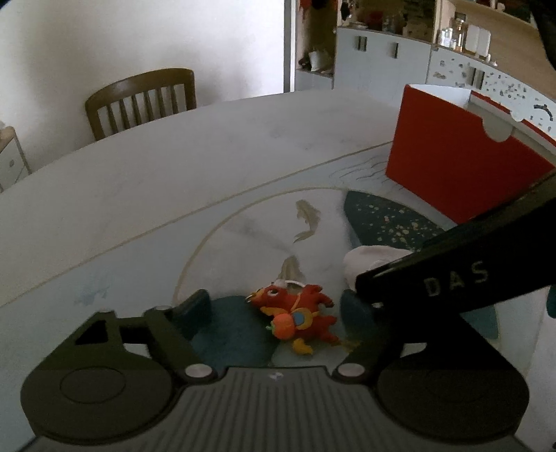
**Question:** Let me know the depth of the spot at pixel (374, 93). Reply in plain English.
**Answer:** The camera is separated from the spot at pixel (374, 93) by 1.97 m.

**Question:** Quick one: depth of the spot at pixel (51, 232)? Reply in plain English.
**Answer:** The estimated depth of the spot at pixel (51, 232) from the camera is 0.20 m.

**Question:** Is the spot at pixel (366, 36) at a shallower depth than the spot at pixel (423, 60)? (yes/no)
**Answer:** No

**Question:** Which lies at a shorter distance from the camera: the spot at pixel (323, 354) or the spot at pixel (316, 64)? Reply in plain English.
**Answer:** Comparing the spot at pixel (323, 354) and the spot at pixel (316, 64), the smaller distance from the camera belongs to the spot at pixel (323, 354).

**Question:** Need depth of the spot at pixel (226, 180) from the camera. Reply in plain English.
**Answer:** In camera coordinates, the spot at pixel (226, 180) has a depth of 0.26 m.

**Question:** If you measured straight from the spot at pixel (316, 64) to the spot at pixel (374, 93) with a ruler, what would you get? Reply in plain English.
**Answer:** The distance from the spot at pixel (316, 64) to the spot at pixel (374, 93) is 0.89 m.

